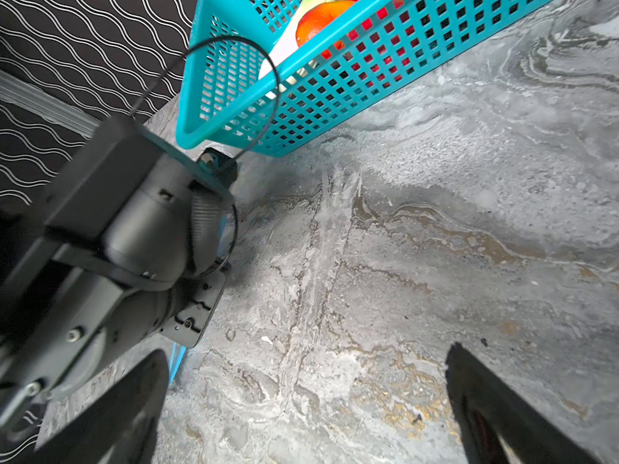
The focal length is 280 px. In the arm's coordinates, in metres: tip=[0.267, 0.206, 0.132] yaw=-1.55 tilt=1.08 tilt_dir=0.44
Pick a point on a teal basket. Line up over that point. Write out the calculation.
Teal basket: at (357, 68)
Spot straight below the gripper: (421, 360)
Gap right in the picture ≈ 0.004 m
Gap up in the picture ≈ 0.191 m
Picture right, in the arm's axes = (cos(yaw), sin(yaw)) = (cos(-1.55), sin(-1.55)) = (0.021, -1.000)
Picture up, in the arm's axes = (-sin(yaw), cos(yaw)) = (1.000, 0.021)
Move = gap right × picture right + gap up × picture up = 0.004 × (0.021, -1.000) + 0.191 × (1.000, 0.021) = (0.191, 0.000) m
New position = tip + move = (0.267, 0.206) + (0.191, 0.000) = (0.458, 0.206) m
Length of the move = √(0.191² + 0.000²) = 0.191 m
Lined up before the move (within 0.02 m)? 0.191 ≥ 0.02, so no
